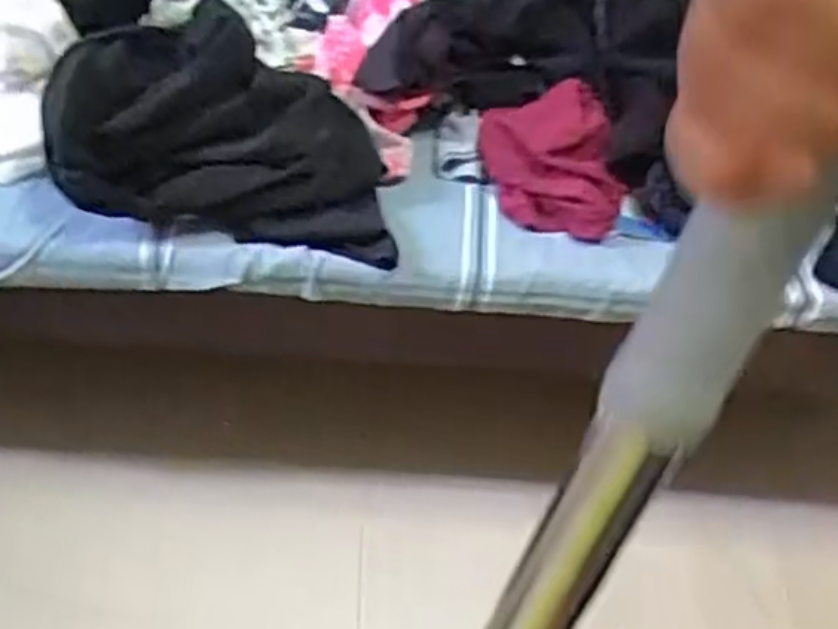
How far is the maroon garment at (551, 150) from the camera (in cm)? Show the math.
Opposite edges: (573, 79), (574, 239)
Physical span ≈ 16.8 cm
Apparent span = √((574 - 573)² + (239 - 79)²) = 160 px
Focal length ≈ 890 px
Distance from the camera = focal length × physical span / apparent span = 890 × 16.8 / 160 = 93.5 cm
